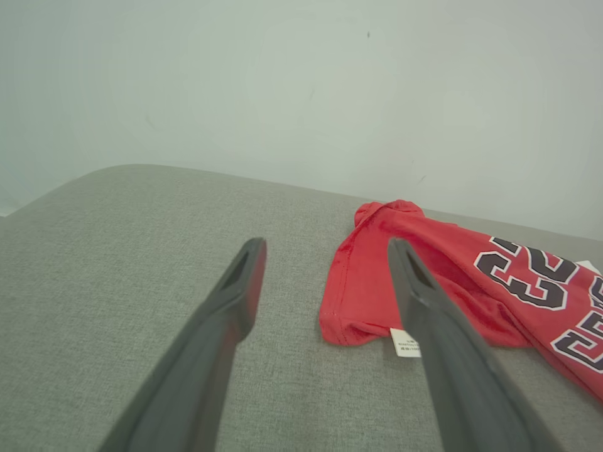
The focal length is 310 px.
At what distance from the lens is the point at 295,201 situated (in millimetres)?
419

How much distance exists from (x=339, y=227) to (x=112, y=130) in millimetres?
549

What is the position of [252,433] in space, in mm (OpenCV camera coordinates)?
(-29, 122, 171)

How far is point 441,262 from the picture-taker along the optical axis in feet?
0.943

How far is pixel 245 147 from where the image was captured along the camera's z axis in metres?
0.643

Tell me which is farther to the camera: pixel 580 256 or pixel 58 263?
pixel 580 256

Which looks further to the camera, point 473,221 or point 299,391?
point 473,221

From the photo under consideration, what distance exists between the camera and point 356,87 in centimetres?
58.4

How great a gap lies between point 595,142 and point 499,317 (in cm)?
63.5

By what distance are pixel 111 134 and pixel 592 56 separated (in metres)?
0.962

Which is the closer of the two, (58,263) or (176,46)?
(58,263)

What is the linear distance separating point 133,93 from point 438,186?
0.655 metres

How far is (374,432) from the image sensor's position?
17.9 cm

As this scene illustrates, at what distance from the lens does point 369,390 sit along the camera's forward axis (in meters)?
0.199

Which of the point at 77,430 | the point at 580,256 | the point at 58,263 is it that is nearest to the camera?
the point at 77,430

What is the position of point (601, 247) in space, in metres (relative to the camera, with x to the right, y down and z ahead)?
(0.505, 0.034, 0.467)

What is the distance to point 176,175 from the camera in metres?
0.457

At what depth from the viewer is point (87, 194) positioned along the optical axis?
1.244 ft

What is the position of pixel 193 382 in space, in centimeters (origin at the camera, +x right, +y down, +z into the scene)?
(-2.2, 3.2, 6.0)

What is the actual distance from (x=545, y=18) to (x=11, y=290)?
2.767 feet

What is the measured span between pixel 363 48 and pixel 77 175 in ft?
2.151

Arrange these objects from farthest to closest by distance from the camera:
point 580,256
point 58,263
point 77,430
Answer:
point 580,256 > point 58,263 > point 77,430

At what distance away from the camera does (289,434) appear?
0.568 feet
